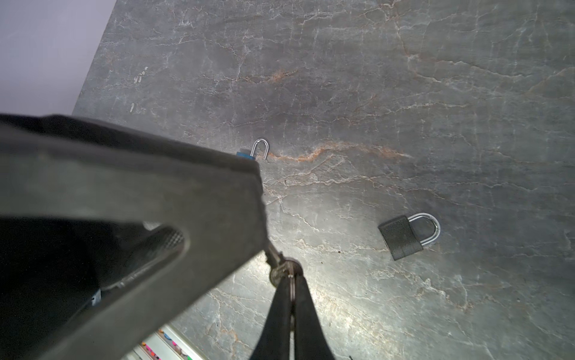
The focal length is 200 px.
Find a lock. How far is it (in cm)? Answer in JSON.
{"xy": [400, 238], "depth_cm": 19.2}
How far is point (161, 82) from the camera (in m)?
0.338
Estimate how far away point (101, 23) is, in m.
0.418
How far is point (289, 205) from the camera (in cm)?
24.1
